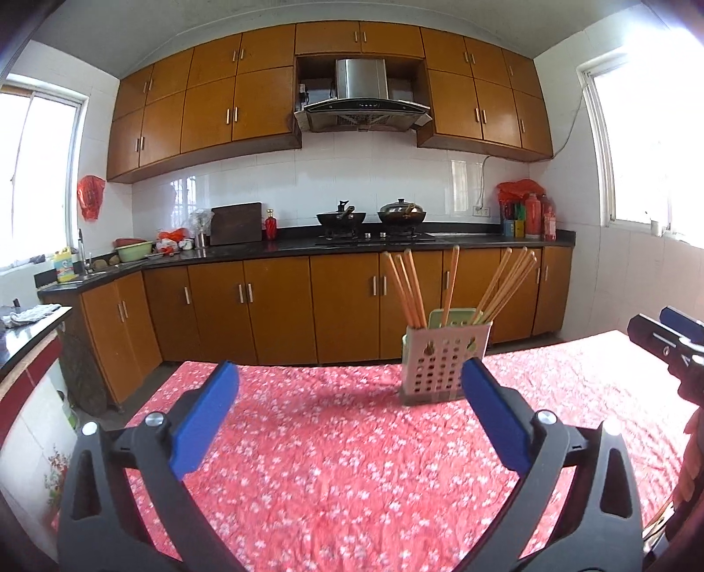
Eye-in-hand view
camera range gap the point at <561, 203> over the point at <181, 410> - 4.9 feet
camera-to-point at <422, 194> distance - 6.2 feet
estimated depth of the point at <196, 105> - 4.2 feet
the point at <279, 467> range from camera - 0.9 feet
